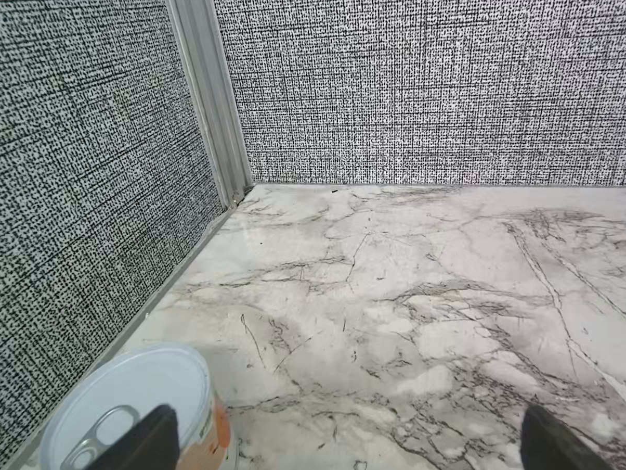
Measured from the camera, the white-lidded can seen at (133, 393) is 18.7 cm away.
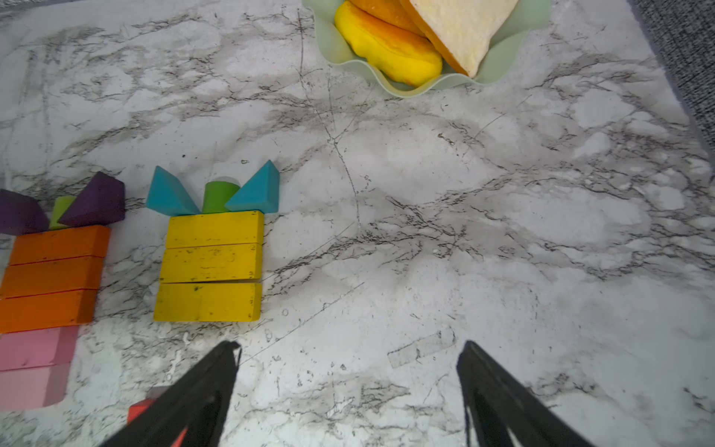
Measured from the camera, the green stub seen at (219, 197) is 24.8 cm away.
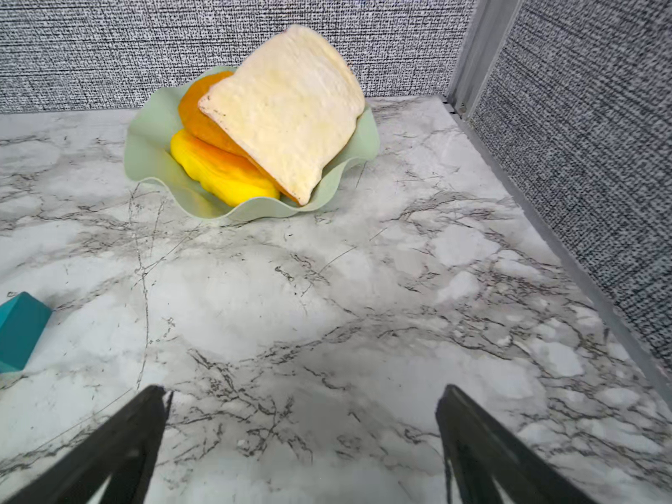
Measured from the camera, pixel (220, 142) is 21.6 cm away.
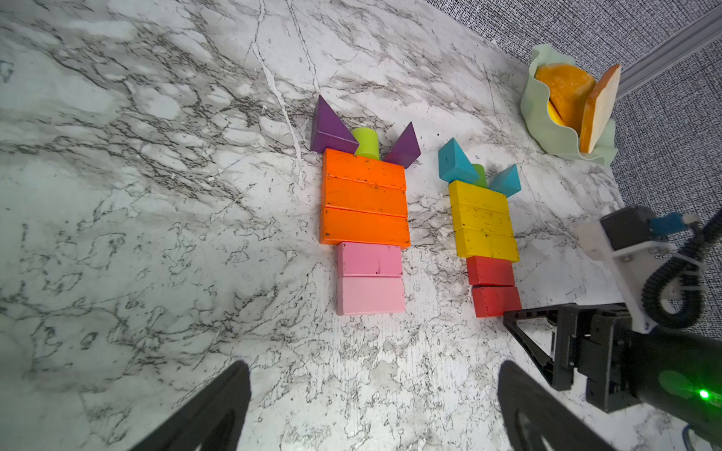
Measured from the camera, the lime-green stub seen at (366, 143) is 26.1 cm away.
